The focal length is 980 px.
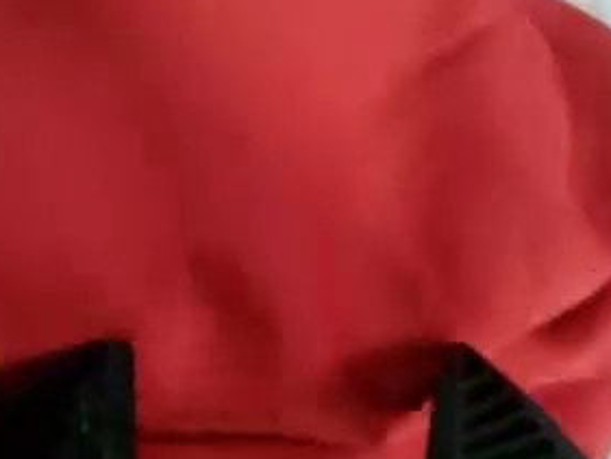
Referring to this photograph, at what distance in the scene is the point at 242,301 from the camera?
14.4cm

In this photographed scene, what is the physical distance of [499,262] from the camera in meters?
0.15

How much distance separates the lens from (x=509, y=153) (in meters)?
0.15

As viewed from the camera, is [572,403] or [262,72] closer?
[262,72]

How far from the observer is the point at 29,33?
0.13 meters

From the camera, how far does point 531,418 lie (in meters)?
0.12

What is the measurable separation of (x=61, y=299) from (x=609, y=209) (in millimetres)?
82

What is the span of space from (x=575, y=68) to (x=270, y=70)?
1.87 inches

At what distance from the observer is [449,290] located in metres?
0.15

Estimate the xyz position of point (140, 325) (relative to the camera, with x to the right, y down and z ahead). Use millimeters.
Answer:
(-24, 14, 141)

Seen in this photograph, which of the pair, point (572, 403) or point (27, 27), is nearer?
point (27, 27)

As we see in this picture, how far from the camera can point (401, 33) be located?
0.461 feet

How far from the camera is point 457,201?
14.6 centimetres

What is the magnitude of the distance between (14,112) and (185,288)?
35mm

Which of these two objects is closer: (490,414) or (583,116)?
(490,414)

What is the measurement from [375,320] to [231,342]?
0.02 meters

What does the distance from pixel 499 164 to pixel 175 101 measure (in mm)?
48

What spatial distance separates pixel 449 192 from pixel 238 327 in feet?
0.12

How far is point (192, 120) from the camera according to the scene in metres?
0.14

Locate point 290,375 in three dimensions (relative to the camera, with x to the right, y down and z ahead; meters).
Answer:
(-0.002, 0.022, 0.148)

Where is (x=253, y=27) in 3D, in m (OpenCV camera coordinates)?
(-0.007, -0.027, 0.133)
